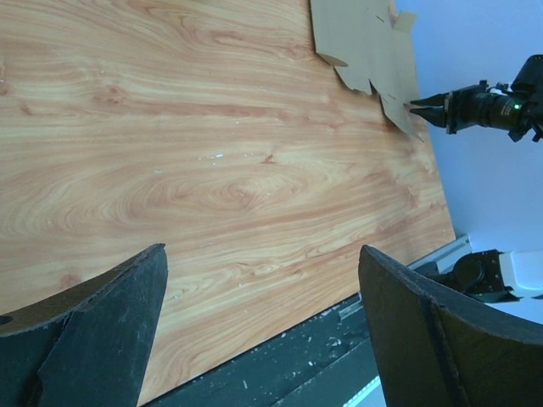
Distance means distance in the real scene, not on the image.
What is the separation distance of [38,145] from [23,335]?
0.921ft

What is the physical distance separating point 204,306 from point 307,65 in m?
0.39

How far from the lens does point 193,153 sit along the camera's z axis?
38.7cm

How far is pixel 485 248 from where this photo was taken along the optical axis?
0.82 metres

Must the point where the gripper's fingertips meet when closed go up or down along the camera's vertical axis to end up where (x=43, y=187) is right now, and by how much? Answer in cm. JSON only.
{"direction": "up", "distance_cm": 3.1}

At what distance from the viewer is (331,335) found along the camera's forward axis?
47.0 centimetres

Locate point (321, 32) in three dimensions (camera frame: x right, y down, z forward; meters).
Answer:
(0.083, -0.281, 0.604)

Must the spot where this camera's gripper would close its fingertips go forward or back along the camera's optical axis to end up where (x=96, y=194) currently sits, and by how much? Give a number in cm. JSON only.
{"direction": "forward", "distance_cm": 16.3}

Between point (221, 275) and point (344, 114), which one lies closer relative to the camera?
point (221, 275)

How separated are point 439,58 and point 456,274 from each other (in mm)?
530

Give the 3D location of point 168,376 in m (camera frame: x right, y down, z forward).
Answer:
(-0.092, 0.155, 0.322)

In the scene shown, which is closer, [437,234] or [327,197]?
[327,197]

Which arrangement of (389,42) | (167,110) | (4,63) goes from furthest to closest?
(389,42) > (167,110) > (4,63)

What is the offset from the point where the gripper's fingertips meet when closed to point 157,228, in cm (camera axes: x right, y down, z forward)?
(-10.4, 0.5, 19.4)

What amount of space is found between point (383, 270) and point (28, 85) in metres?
0.31

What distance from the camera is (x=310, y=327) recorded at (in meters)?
0.45

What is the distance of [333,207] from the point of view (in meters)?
0.53

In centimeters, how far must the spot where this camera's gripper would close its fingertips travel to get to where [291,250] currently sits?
31.1

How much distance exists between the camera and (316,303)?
467 mm

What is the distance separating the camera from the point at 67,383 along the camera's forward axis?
7.2 centimetres

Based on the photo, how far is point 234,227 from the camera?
1.326 feet

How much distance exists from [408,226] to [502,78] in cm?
38.1

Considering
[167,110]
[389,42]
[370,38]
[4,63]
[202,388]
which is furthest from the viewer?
[389,42]

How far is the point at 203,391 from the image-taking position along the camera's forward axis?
0.34 meters

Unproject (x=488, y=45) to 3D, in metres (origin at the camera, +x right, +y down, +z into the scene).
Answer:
(0.449, -0.328, 0.763)

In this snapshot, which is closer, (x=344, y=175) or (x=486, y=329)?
(x=486, y=329)

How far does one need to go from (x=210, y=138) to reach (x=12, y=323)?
0.35 m
